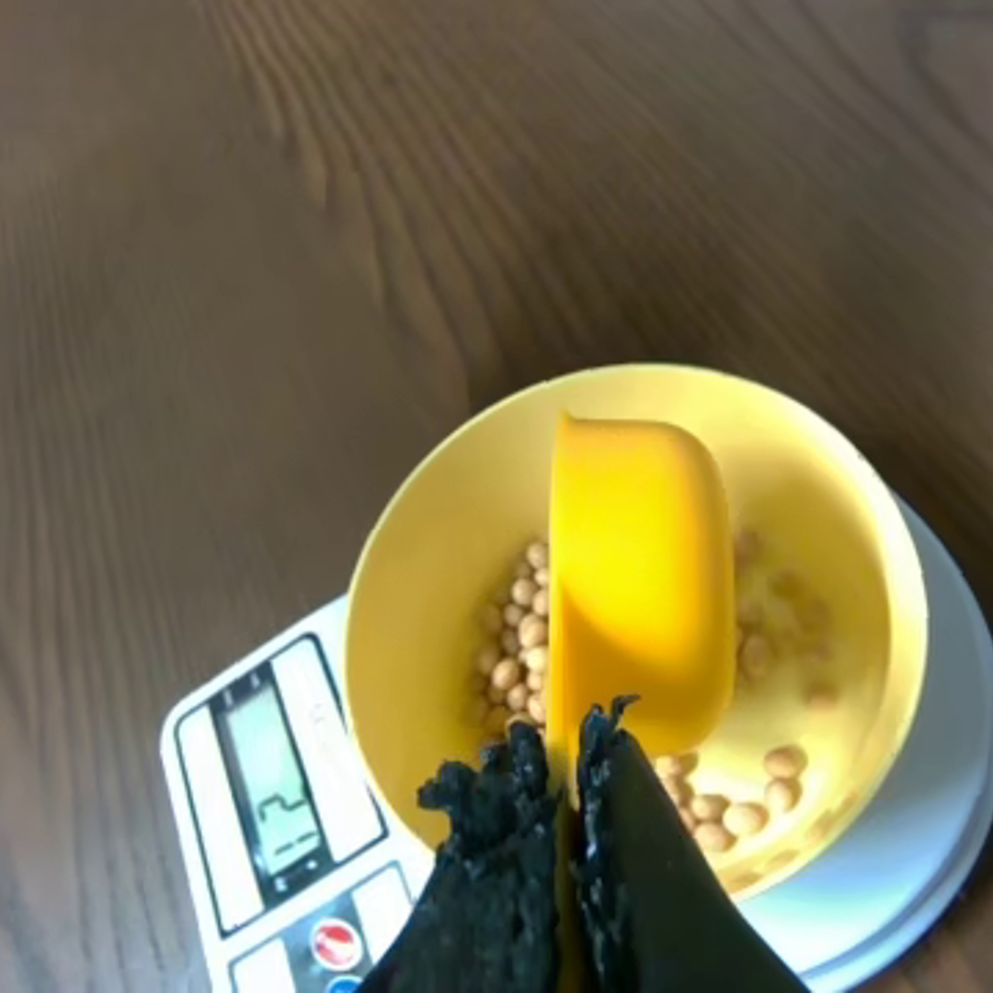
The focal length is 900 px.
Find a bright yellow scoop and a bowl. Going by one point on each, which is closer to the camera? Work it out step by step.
Bright yellow scoop: pixel (641, 638), depth ≈ 14.1 cm
Bowl: pixel (831, 701), depth ≈ 19.3 cm
Depths: 14.1 < 19.3
Answer: bright yellow scoop
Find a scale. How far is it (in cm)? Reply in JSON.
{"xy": [304, 864], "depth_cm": 23.8}
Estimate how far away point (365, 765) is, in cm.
17.9
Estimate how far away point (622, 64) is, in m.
0.399
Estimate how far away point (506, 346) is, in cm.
33.5
